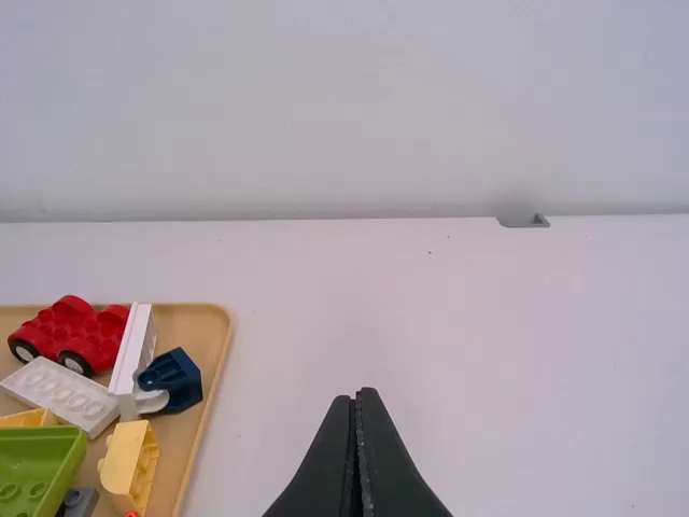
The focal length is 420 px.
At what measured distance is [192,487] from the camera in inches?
10.45

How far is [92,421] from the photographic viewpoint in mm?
283

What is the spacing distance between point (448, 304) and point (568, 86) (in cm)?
32.2

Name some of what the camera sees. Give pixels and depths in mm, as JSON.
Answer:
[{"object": "white plate", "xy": [59, 390], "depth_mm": 304}]

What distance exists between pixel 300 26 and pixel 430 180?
0.811 feet

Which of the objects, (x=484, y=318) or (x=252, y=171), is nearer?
(x=484, y=318)

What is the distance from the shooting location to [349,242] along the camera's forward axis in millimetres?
519

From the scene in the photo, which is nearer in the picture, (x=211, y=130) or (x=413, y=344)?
(x=413, y=344)

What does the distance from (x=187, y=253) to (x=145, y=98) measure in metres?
0.194

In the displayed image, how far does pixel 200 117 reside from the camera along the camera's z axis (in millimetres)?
515

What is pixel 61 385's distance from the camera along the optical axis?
307 millimetres

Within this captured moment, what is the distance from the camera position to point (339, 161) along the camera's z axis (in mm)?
553

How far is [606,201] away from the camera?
60.1cm

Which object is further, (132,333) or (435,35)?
(435,35)

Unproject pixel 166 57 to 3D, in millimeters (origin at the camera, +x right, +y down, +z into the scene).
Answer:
(-214, -234, 475)

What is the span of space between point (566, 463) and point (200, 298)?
0.345m

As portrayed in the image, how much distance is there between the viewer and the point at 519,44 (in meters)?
0.484

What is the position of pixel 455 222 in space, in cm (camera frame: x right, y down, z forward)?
(13.7, -5.4, 56.5)
